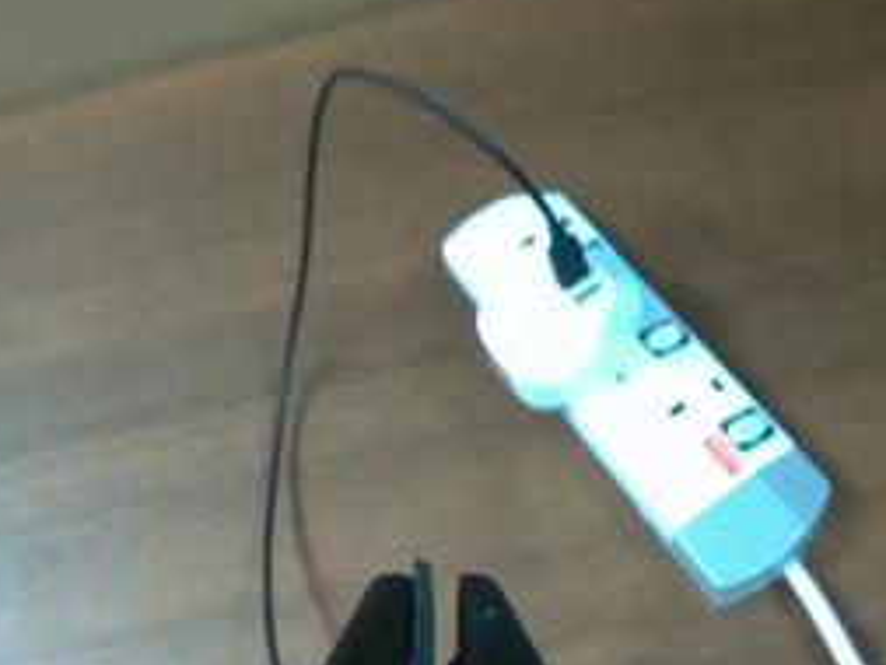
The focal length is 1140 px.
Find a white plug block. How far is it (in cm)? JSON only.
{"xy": [600, 355], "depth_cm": 47.5}
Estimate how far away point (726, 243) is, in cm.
54.2
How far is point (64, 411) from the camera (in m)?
0.56
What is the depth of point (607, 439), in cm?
47.7
